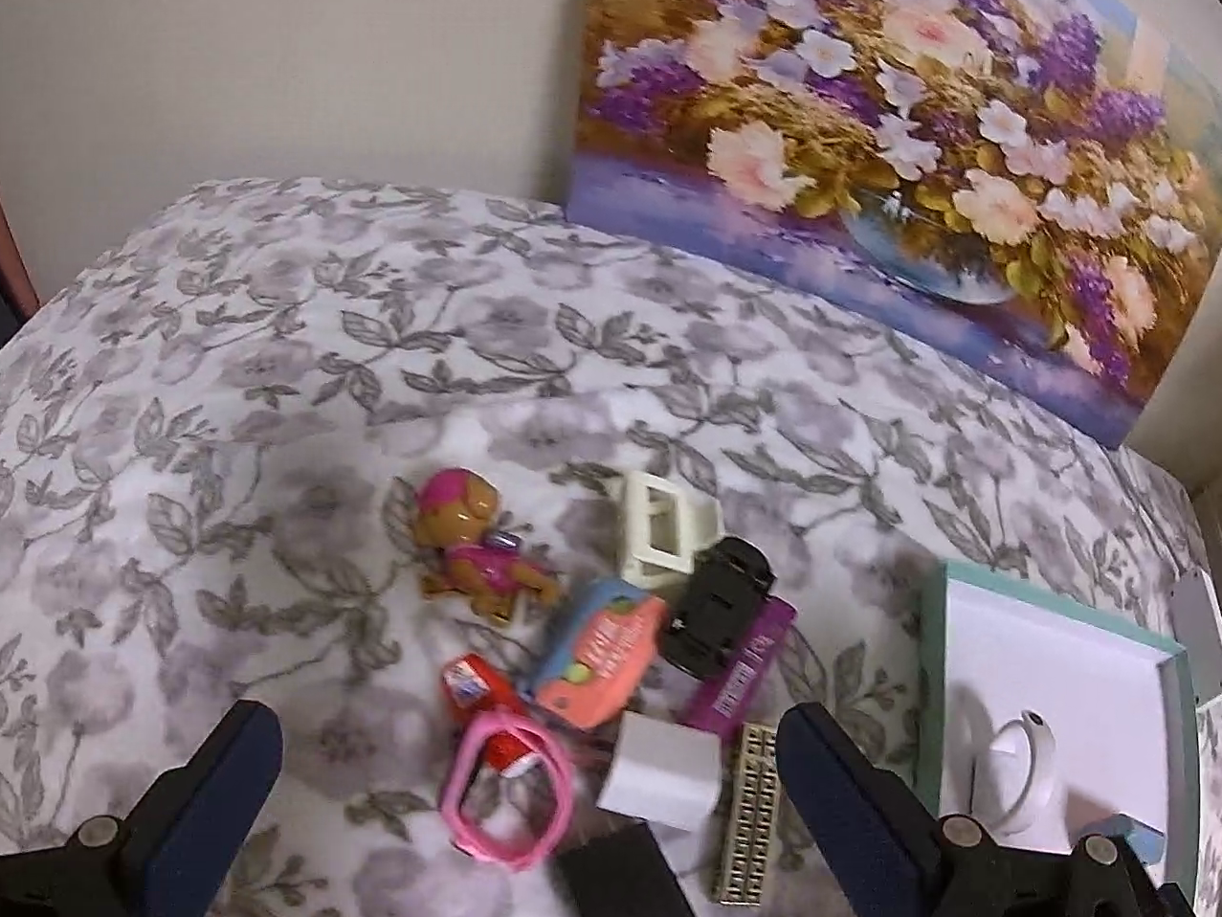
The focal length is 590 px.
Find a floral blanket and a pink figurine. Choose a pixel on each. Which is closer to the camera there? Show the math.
Floral blanket: pixel (157, 517), depth: about 30.0 cm
Pink figurine: pixel (455, 504), depth: about 26.8 cm
Compare the depths: 26.8 < 30.0
Closer to the camera: pink figurine
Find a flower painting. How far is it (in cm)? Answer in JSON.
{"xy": [859, 94], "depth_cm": 28.8}
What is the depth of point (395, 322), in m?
0.39
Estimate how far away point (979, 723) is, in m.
0.23
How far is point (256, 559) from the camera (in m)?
0.29
